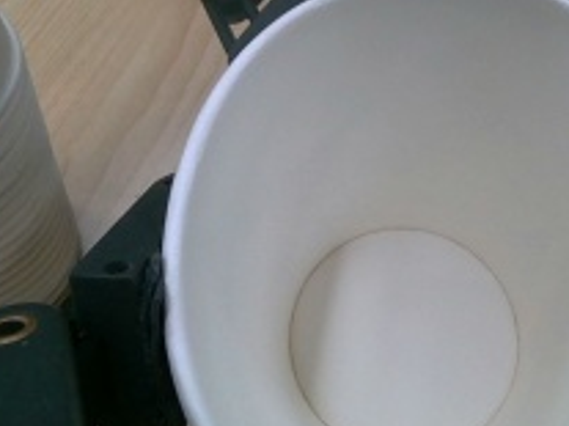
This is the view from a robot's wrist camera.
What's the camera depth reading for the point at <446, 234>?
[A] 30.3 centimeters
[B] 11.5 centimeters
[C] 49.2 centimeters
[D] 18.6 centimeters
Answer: [B] 11.5 centimeters
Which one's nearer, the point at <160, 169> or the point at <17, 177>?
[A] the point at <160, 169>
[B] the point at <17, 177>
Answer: [B] the point at <17, 177>
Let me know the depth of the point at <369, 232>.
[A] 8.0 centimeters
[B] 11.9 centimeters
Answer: [B] 11.9 centimeters
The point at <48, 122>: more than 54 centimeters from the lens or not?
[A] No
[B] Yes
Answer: [A] No
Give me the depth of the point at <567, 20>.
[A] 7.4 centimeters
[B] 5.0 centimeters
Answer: [A] 7.4 centimeters
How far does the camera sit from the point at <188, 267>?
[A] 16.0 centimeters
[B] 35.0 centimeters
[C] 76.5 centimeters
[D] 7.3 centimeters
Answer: [D] 7.3 centimeters
